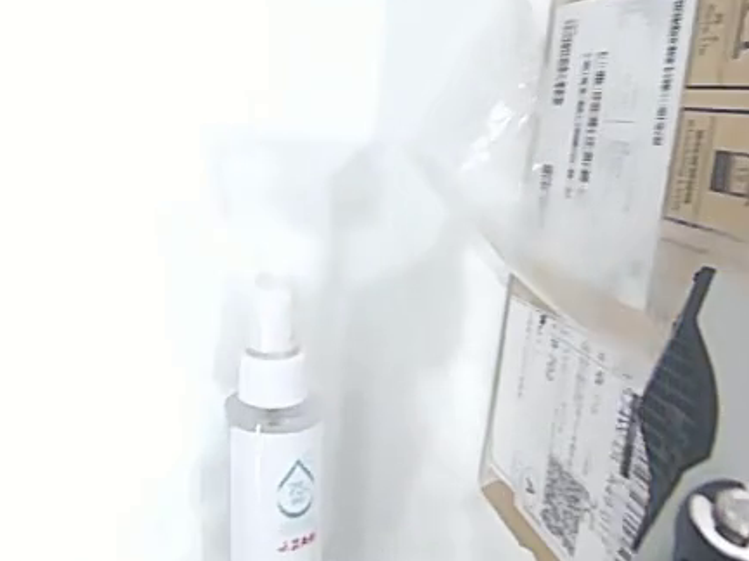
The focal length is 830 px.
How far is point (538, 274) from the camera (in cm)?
33.1
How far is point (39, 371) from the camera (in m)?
0.34
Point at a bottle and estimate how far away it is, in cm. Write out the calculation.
Location: (276, 459)
Edge pixels: (229, 456), (321, 456)
Size in pixels = 321 − 229 = 92 px
Physical size ≈ 3.5 cm
Distance from the camera = focal length × physical size / size in pixels = 830 × 3.5 / 92 = 31.6 cm
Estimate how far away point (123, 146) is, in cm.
32.5
